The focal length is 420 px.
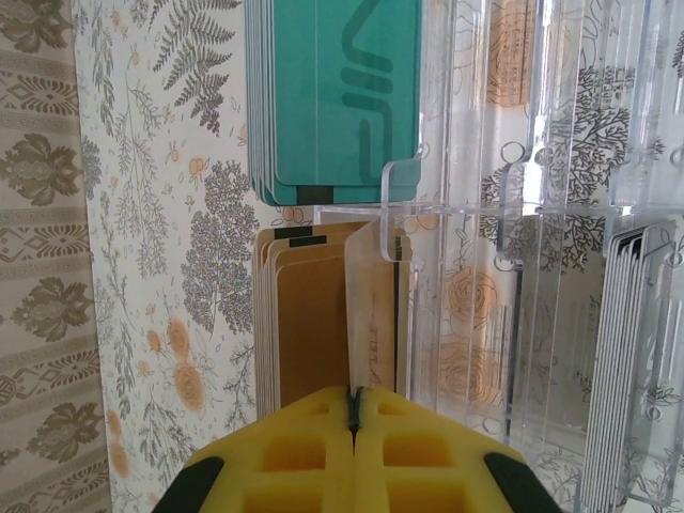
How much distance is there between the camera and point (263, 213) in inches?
10.58

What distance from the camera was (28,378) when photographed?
0.418 metres

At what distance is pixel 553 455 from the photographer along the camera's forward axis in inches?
7.31

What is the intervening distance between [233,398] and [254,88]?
269 mm

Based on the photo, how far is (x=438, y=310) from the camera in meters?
0.208

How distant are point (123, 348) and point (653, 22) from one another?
0.448 meters

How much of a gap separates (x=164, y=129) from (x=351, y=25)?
25.8 centimetres

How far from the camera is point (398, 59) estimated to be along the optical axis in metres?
0.118

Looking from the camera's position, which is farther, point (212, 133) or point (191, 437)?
point (191, 437)

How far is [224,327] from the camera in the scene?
0.307m

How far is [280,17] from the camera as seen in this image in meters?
0.092

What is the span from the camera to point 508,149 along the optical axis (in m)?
0.180

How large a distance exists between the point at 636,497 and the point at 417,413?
0.515 feet

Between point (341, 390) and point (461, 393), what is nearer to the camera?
point (341, 390)

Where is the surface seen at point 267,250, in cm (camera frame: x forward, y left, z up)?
(10.2, 1.9, 0.2)

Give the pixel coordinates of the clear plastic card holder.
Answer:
[481,321]

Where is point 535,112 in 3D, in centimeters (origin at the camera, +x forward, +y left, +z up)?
(17.2, -7.9, 6.0)

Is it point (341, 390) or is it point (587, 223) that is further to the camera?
point (587, 223)
